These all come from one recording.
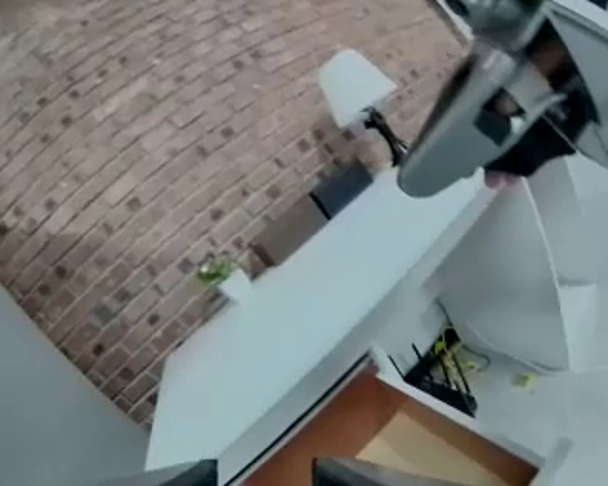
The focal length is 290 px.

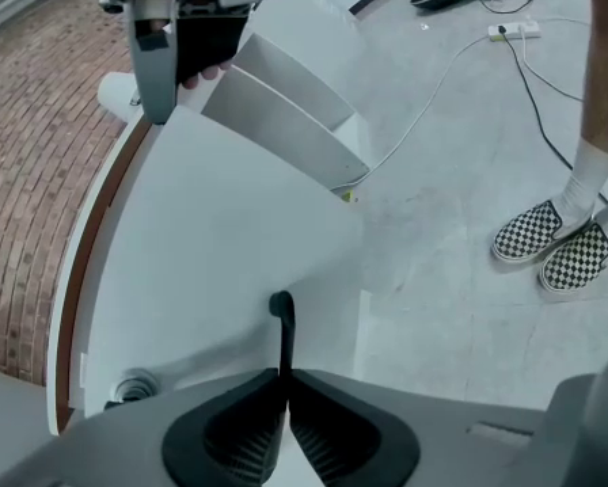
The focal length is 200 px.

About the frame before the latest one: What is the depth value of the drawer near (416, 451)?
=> 34.6 cm.
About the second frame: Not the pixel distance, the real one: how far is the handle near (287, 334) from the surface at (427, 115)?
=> 100.8 cm.
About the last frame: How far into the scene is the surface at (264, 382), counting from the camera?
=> 7.9 cm.
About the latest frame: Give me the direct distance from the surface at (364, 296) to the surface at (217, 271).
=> 64.3 cm.
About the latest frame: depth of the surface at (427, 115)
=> 73.8 cm.
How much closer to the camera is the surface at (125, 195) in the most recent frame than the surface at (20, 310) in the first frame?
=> 26.5 cm.
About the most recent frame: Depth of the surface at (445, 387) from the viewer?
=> 39.1 cm.
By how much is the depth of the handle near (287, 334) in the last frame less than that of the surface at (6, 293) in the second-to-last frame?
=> 43.1 cm.
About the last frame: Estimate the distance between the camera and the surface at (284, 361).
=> 10.0 cm.
